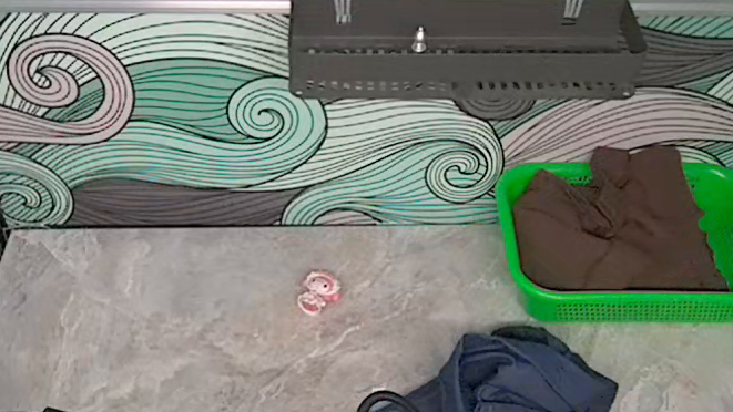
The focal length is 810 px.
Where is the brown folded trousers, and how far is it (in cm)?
(638, 222), 116.1 cm
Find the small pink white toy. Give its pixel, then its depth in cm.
(319, 289), 113.3 cm
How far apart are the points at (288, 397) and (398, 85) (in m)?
0.437
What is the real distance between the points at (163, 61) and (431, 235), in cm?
47.2
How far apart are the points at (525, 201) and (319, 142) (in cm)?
31.4
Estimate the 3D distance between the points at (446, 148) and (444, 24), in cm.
23.5
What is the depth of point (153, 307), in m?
1.145
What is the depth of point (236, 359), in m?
1.093
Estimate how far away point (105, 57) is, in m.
1.073
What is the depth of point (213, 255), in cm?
122.3
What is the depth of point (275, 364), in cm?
108.5
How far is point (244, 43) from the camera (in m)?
1.044
